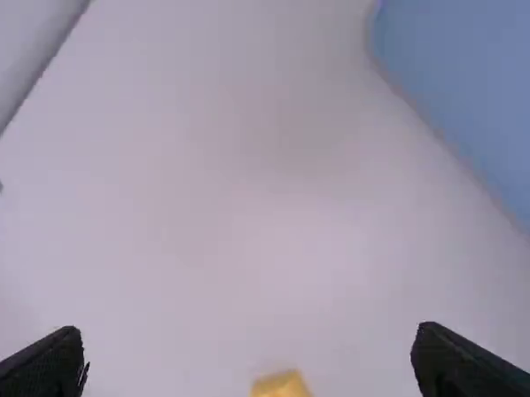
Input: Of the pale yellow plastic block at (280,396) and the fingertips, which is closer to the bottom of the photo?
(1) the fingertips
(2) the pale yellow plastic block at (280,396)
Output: 2
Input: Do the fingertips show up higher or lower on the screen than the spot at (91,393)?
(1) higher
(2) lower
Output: 1
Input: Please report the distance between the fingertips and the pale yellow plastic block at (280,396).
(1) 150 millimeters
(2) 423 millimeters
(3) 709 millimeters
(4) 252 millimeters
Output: 4
